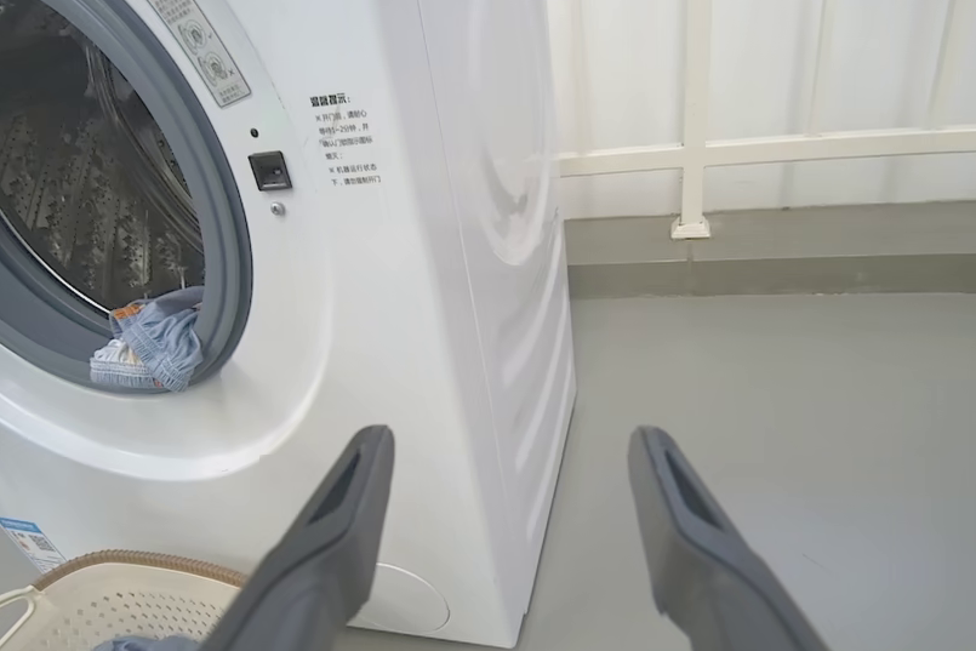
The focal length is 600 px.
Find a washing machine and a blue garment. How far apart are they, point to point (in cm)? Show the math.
Washing machine: at (74, 113), depth ≈ 65.8 cm
Blue garment: at (149, 358), depth ≈ 40.7 cm
Gap across the image ≈ 35.9 cm
Depth gap = 65.8 − 40.7 = 25.1 cm
Straight-line distance = √(gap across the image² + depth gap²) = √(35.9² + 25.1²) = 43.8 cm
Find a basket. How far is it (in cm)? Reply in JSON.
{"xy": [118, 594], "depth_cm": 54.8}
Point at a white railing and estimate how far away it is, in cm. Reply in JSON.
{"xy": [705, 152], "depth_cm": 97.3}
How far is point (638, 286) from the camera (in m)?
1.031
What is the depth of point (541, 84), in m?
0.553
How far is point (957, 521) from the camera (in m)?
0.567
